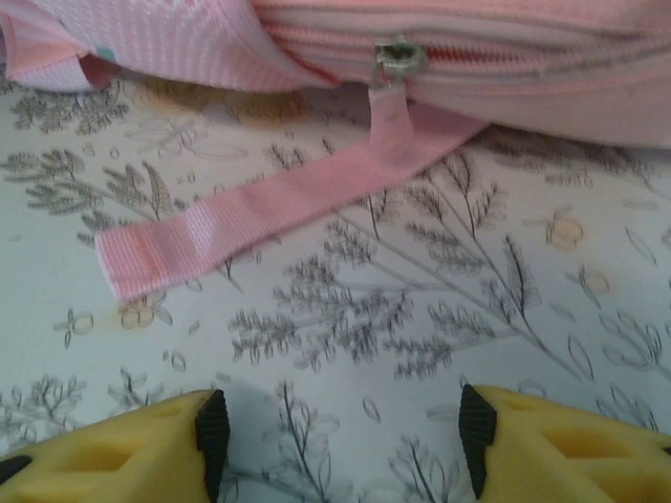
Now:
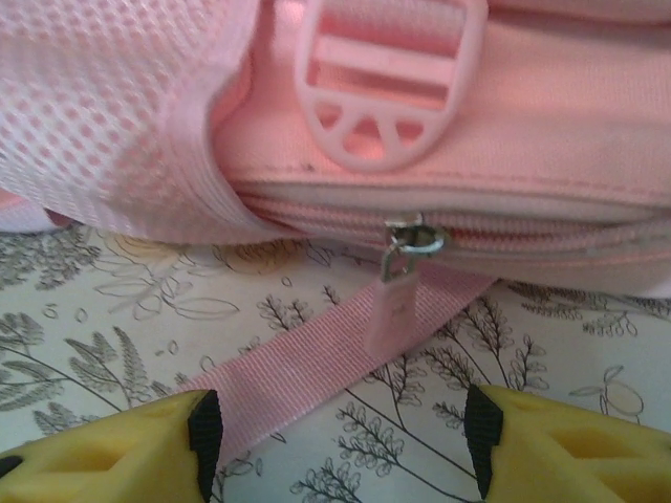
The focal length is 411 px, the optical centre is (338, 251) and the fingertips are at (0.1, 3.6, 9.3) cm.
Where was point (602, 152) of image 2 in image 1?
out of view
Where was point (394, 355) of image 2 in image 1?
[377, 190]
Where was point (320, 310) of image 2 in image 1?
[317, 157]
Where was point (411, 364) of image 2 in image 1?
[391, 198]
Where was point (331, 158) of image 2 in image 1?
out of view
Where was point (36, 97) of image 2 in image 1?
out of view
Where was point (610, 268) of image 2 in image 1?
[557, 98]
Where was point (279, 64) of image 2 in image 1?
out of view
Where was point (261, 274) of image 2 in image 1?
[268, 128]
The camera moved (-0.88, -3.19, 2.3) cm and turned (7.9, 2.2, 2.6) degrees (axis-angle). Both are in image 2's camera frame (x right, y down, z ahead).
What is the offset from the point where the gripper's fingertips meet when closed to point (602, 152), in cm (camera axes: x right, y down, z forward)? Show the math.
Same point in image 1: out of view, so can't triangulate
Estimated depth ≈ 7.7 cm
Right of the camera = (x − centre x) × depth / focal length = (602 − 338) × 7.7 / 411 = 4.9 cm
Down from the camera = (y − centre y) × depth / focal length = (152 − 251) × 7.7 / 411 = -1.9 cm
From the fingertips = (right, down, depth) − fingertips = (4.9, -1.9, 7.7) − (0.1, 3.6, 9.3) = (4.8, -5.5, -1.6) cm
Is that point where the fingertips would close? no
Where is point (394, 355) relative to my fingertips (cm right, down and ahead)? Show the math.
Same point in image 1: (377, 190)
Lens distortion: small
With the camera's turn undone = (377, 190) rotated by (-7.9, -2.2, -2.6) degrees = (359, 246)
Disparity in y = 246 − 355 = -109 px
Pixels from centre = 246 − 251 = -5 px
Depth = (focal length × move down − pixels from centre × move ahead) / disparity = (411 × (-3.19) − (-5) × 2.3) / (-109) = (-1311.09 − (-11.5)) / (-109) = -1299.59 / (-109) = 11.9 cm
Right of the camera = (x − centre x) × depth / focal length = (394 − 338) × 11.9 / 411 = 1.6 cm
Down from the camera = (y − centre y) × depth / focal length = (355 − 251) × 11.9 / 411 = 3.0 cm
From the fingertips = (right, down, depth) − fingertips = (1.6, 3.0, 11.9) − (0.1, 3.6, 9.3) = (1.5, -0.6, 2.6) cm
Is that point where the fingertips would close? no
